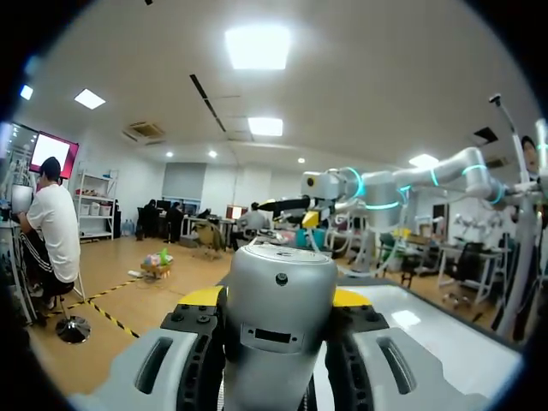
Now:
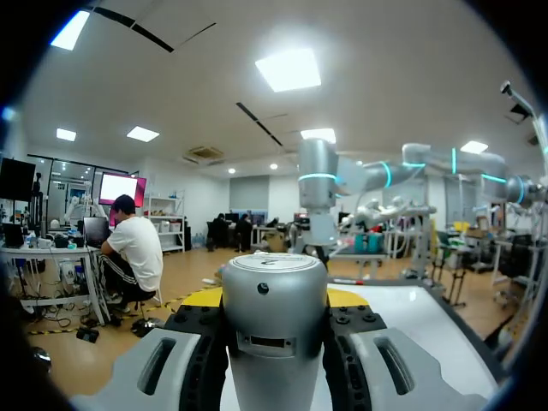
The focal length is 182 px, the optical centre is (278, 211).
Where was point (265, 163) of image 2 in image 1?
[204, 150]
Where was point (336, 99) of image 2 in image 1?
[295, 89]
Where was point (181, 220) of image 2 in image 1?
[112, 203]
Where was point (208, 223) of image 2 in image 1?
[139, 209]
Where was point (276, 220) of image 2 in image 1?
[208, 211]
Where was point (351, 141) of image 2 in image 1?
[298, 137]
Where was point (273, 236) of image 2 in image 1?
[204, 228]
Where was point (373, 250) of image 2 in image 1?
[318, 247]
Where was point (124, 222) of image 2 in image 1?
[43, 189]
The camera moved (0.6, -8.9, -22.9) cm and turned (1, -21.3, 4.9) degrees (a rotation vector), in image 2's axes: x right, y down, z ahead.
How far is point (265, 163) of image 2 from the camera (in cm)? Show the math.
Same point in image 1: (204, 150)
Lens distortion: too large to triangulate
Depth ≈ 483.2 cm
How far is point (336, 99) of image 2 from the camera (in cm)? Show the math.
Same point in image 1: (295, 89)
Lens distortion: too large to triangulate
Depth ≈ 203.0 cm
